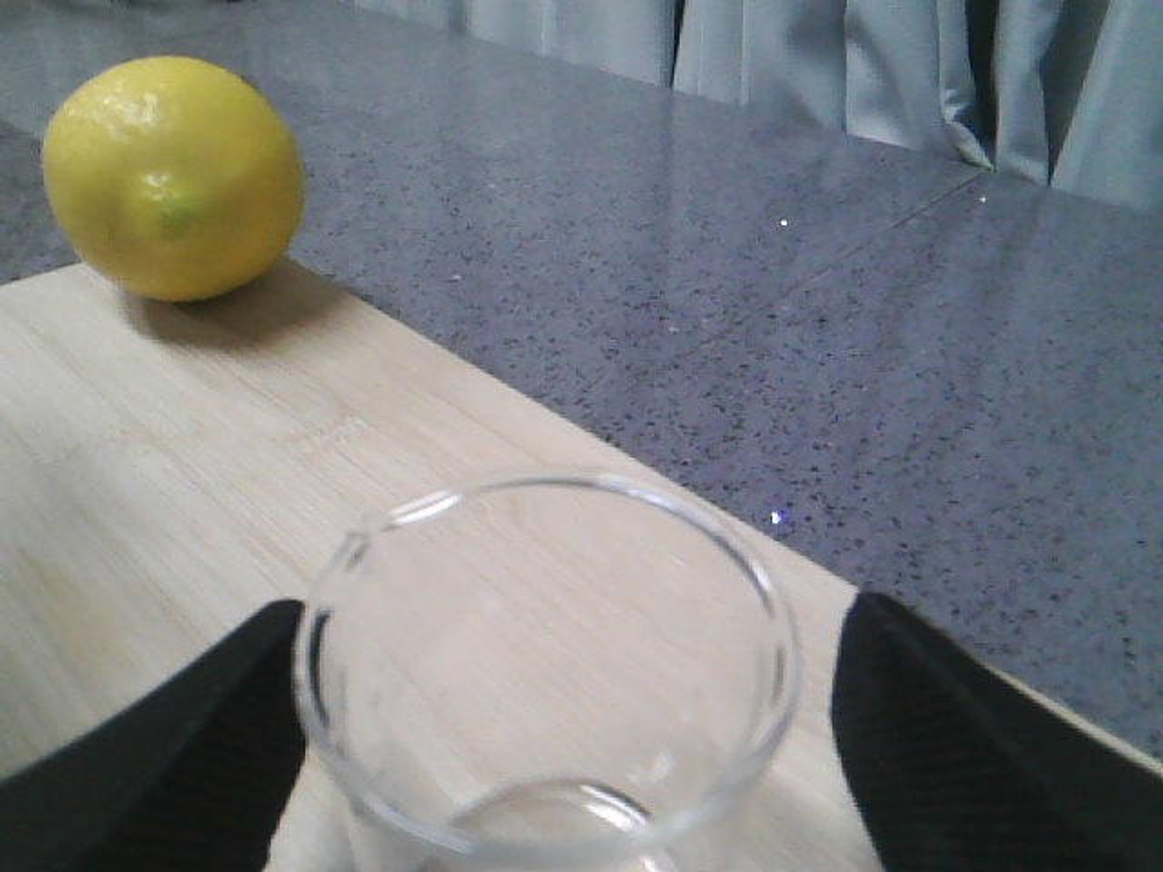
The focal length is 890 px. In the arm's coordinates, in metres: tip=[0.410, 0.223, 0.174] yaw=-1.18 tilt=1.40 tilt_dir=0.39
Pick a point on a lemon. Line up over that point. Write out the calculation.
Lemon: at (171, 162)
Going straight down, the gripper lands at: (589, 821)
Offset right in the image ≈ -0.099 m
Offset up in the image ≈ 0.134 m
Image right, in the arm's axes = (cos(yaw), sin(yaw)) = (cos(-1.18), sin(-1.18)) = (0.381, -0.925)
Image up, in the arm's axes = (-sin(yaw), cos(yaw)) = (0.925, 0.381)
Move = offset right × image right + offset up × image up = -0.099 × (0.381, -0.925) + 0.134 × (0.925, 0.381) = (0.086, 0.143) m
Goal = tip + move = (0.410, 0.223) + (0.086, 0.143) = (0.496, 0.366) m
Length of the move = √(0.086² + 0.143²) = 0.167 m
Lined up before the move (within 0.02 m)? 0.167 ≥ 0.02, so no
